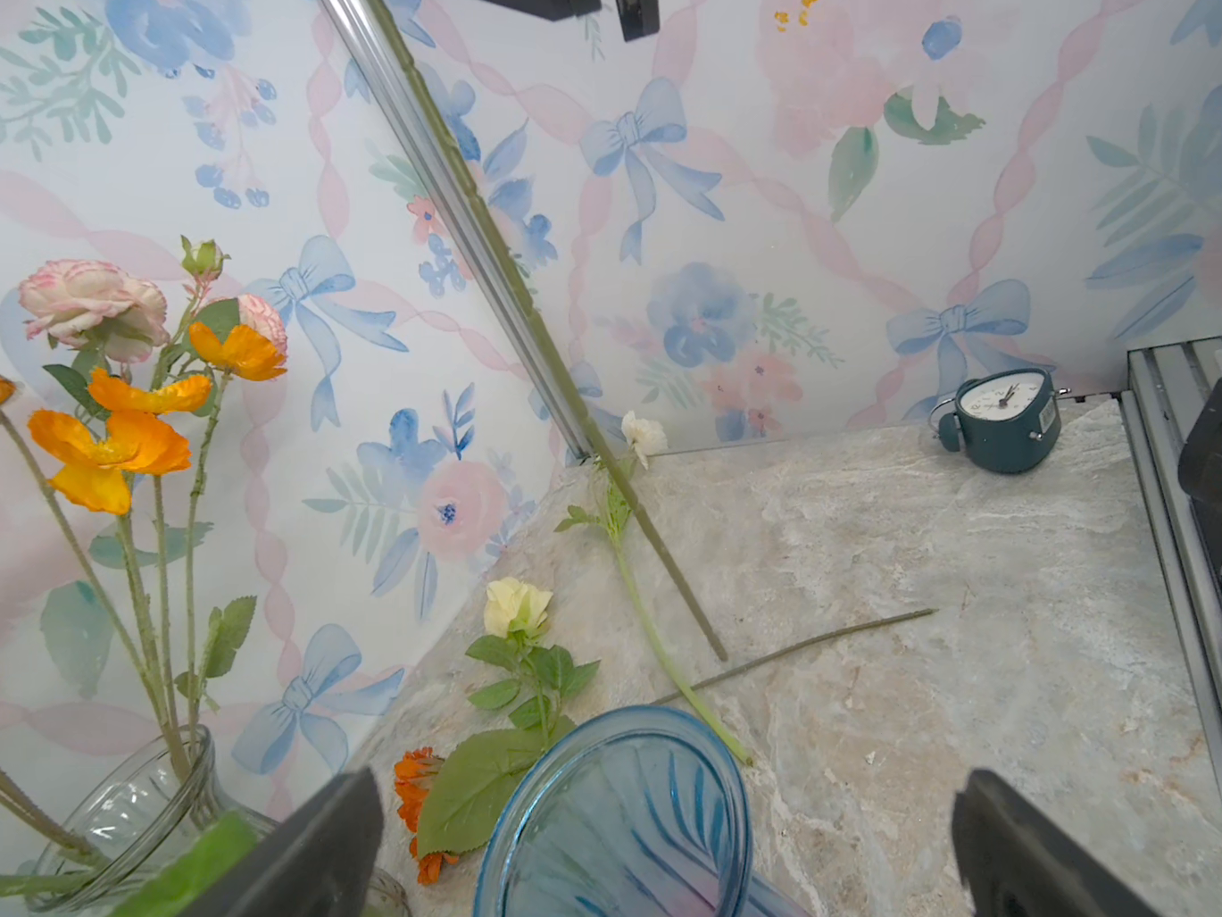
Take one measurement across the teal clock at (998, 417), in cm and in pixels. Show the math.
Real span ≈ 9.2 cm
Edges: (990, 376), (1009, 473)
Apparent span = sqrt((1009 - 990)^2 + (473 - 376)^2) = 99 px
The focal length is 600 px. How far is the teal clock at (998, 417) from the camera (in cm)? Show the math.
Depth = focal length * real span / apparent span = 600 * 9.2 / 99 = 55.8 cm
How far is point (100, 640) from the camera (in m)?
0.498
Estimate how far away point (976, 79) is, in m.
0.522
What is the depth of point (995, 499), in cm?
53.3
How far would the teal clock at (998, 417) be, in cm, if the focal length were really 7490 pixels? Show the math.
Depth = focal length * real span / apparent span = 7490 * 9.2 / 99 = 696.0 cm
